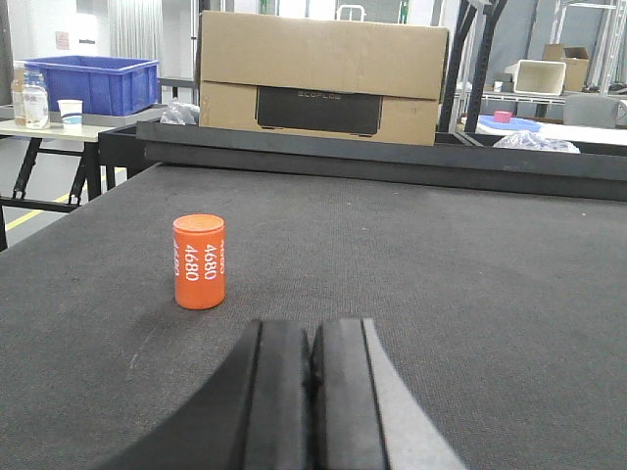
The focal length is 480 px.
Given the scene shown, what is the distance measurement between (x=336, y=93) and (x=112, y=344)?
2.129 feet

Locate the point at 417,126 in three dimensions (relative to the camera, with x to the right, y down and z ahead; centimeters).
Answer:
(21.3, -16.6, 90.7)

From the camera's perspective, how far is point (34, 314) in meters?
0.415

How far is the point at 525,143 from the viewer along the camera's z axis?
5.135 ft

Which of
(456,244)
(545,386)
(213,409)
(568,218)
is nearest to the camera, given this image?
(213,409)

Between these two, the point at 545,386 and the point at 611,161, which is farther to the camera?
the point at 611,161

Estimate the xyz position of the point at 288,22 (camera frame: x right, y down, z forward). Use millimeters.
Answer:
(-29, -366, 919)

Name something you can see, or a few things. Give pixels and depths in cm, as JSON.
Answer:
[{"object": "orange cylinder", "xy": [198, 260], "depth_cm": 41.5}, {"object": "cardboard box", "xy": [323, 73], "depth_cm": 89.1}, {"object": "blue crate", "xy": [93, 82], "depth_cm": 142.2}]

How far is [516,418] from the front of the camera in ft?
1.087

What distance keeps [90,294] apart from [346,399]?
16.63 inches

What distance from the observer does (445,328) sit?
0.434 m

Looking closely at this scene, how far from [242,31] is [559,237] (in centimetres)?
62.9

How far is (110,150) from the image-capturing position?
130.1cm

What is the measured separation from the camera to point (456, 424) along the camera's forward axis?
322 mm

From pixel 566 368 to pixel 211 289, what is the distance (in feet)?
0.980

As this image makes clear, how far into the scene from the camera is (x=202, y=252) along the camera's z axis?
41.3 cm

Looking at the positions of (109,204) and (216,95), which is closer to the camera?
(109,204)

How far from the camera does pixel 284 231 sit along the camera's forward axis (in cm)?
64.4
